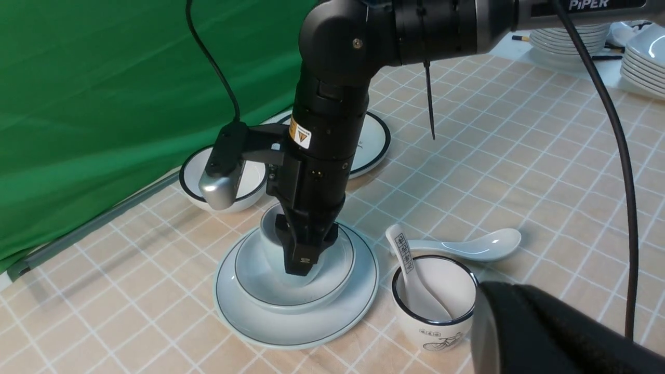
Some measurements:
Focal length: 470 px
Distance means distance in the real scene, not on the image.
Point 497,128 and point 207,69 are 44.4 cm apart.
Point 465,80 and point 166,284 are 60.7 cm apart.
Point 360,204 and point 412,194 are 7.1 cm apart.
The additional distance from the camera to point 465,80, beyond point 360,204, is 22.5 cm.
